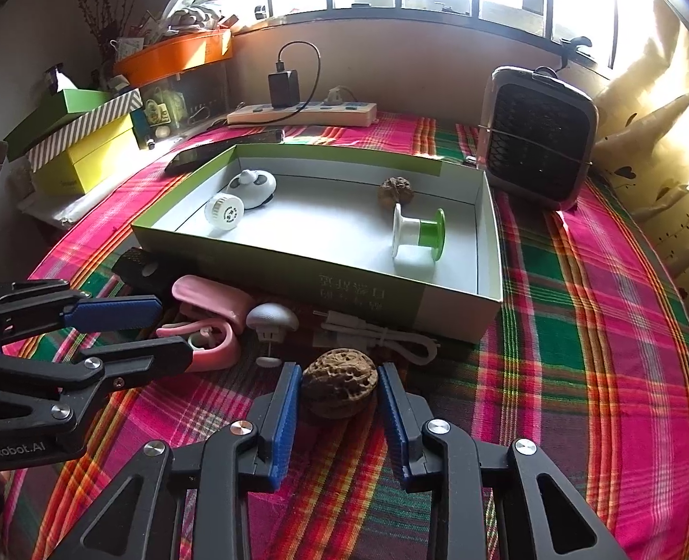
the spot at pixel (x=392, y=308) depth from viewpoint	5.6 inches
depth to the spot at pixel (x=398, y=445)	2.9 inches
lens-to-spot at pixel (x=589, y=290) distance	6.7 inches
